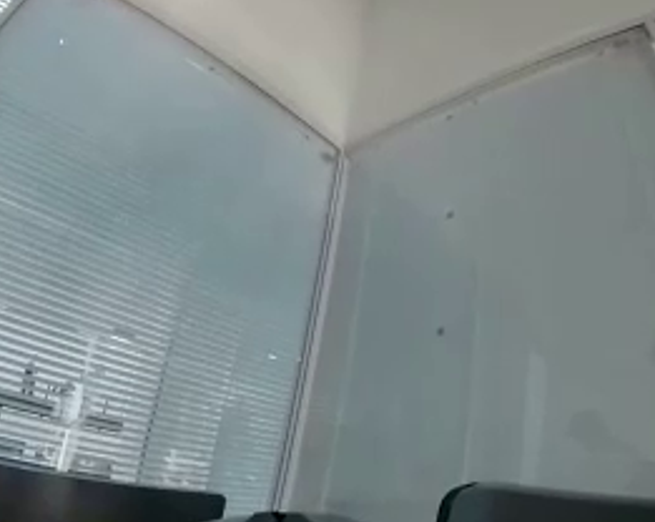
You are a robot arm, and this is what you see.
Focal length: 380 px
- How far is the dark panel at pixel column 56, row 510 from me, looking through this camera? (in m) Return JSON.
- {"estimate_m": 0.57}
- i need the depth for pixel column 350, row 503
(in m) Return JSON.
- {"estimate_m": 0.87}
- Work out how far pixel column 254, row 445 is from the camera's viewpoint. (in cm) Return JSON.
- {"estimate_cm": 97}
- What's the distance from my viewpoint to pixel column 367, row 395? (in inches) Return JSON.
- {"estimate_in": 39}
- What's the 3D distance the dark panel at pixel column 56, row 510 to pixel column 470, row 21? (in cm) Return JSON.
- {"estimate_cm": 196}
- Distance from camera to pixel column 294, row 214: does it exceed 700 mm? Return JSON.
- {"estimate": true}
